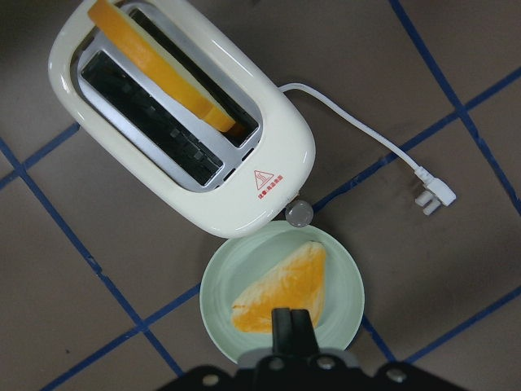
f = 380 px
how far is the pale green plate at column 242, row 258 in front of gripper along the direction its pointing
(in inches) 12.0 inches
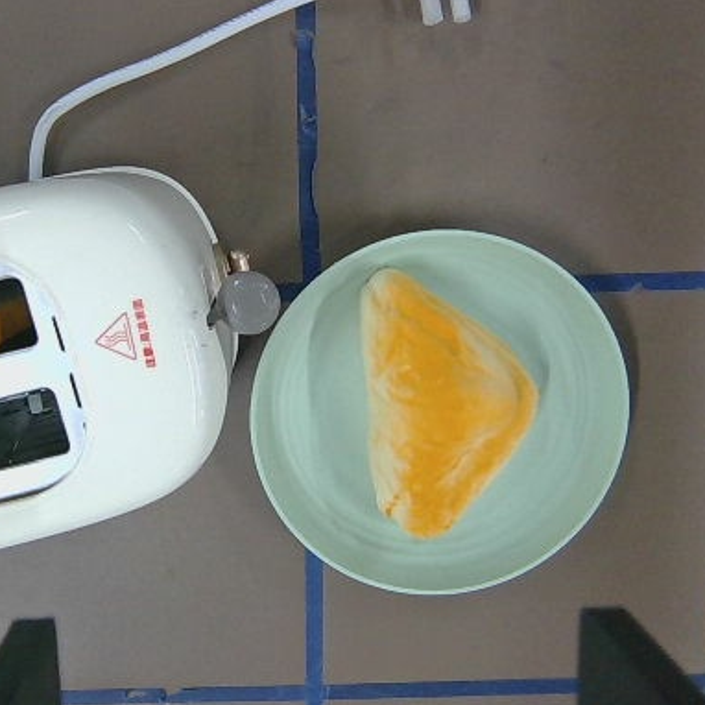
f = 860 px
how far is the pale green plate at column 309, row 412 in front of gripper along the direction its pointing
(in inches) 12.2 inches
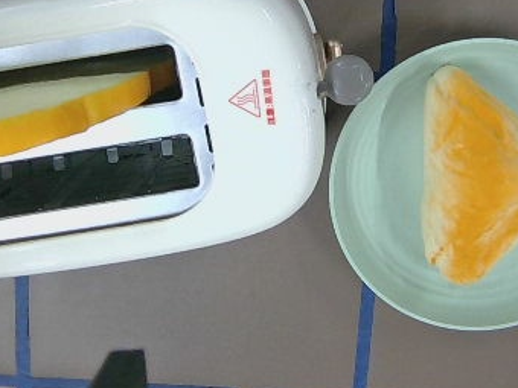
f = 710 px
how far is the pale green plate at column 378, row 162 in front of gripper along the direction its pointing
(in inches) 12.7 inches
